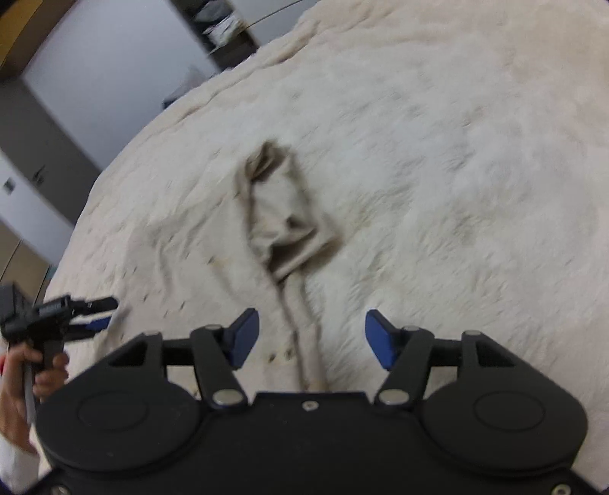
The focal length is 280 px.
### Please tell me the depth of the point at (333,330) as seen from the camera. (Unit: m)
0.209 metres

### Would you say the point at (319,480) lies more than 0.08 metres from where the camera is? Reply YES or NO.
NO

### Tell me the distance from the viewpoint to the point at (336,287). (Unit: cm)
22.9 centimetres

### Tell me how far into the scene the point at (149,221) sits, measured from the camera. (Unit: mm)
518 millimetres

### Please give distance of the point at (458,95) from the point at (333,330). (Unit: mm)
331 millimetres

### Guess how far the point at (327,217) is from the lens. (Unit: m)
0.278 metres

